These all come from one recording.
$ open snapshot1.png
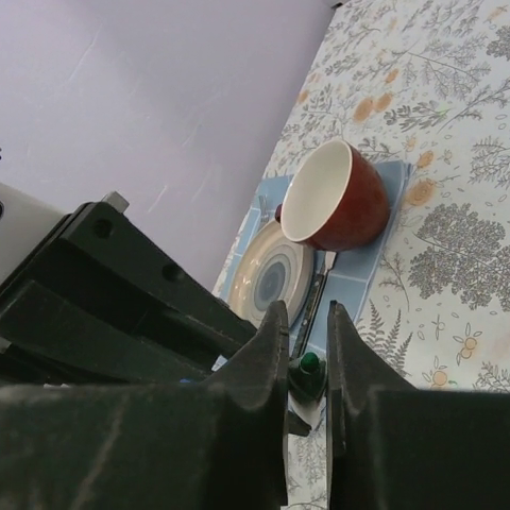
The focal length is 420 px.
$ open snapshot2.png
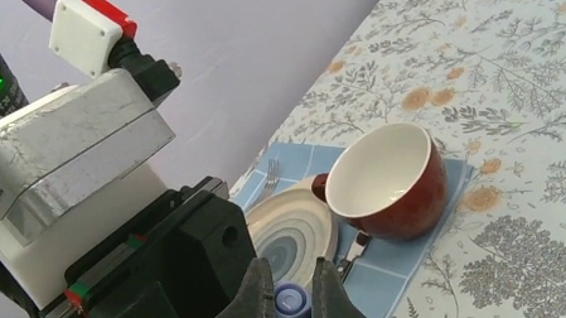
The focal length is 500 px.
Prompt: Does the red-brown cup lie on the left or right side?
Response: right

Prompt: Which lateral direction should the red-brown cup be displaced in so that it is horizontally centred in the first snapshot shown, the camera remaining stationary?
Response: left

